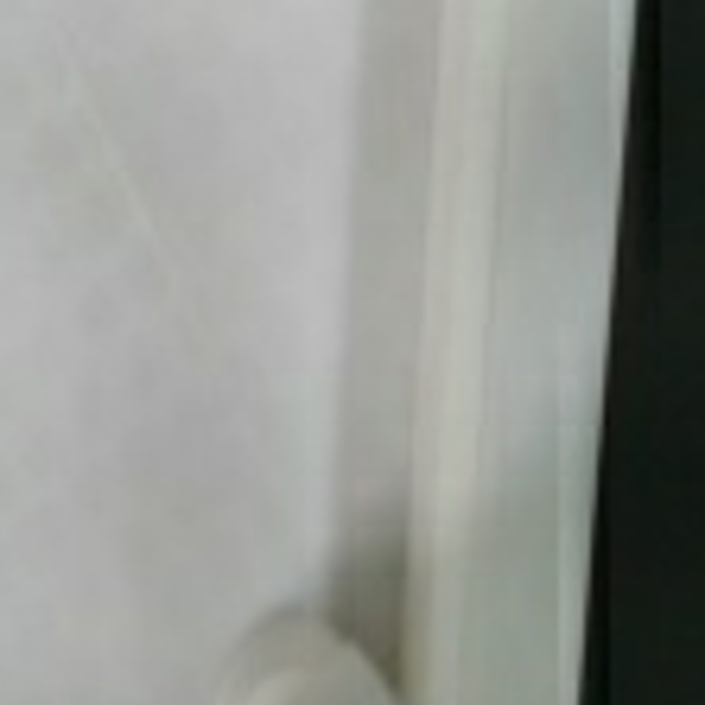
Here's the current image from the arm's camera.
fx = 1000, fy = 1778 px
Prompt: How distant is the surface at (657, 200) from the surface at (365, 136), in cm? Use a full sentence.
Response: Between the surface at (365, 136) and the surface at (657, 200), the distance is 5.8 cm.

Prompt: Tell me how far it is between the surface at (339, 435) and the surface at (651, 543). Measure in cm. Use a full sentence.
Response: The real-world distance between the surface at (339, 435) and the surface at (651, 543) is approximately 6.4 cm.

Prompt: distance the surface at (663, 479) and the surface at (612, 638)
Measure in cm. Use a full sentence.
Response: A straight line from the surface at (663, 479) to the surface at (612, 638) would be 2.0 cm long.

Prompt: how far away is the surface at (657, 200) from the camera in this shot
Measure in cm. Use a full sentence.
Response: In this image, the depth of the surface at (657, 200) is roughly 19.5 cm.

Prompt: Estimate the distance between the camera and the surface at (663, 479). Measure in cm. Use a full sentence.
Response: From the viewpoint of this photo, the surface at (663, 479) is 19.8 cm away.

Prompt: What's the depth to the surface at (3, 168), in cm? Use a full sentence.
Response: The surface at (3, 168) appears at a camera distance of 17.9 cm.

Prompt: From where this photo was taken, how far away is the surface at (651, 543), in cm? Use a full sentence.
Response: The scene depth at the surface at (651, 543) is 19.8 cm.

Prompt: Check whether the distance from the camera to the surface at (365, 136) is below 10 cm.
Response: No

